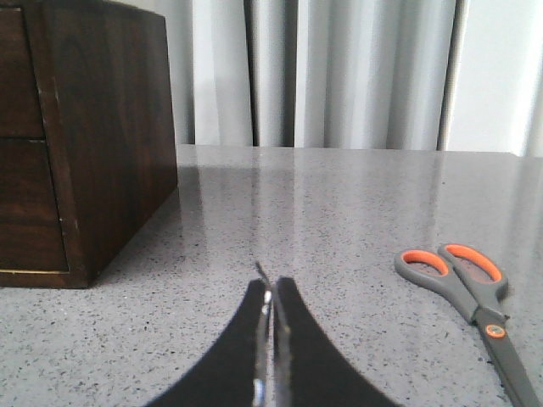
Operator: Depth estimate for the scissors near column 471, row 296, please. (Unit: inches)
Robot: 11.5 inches
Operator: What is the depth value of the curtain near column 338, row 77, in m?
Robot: 0.726 meters
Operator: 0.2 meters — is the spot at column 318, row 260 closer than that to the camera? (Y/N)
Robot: N
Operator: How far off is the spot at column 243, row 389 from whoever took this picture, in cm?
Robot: 6.6 centimeters
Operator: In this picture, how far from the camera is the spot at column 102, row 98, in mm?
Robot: 329 millimeters
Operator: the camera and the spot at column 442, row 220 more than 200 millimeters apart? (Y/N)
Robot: Y
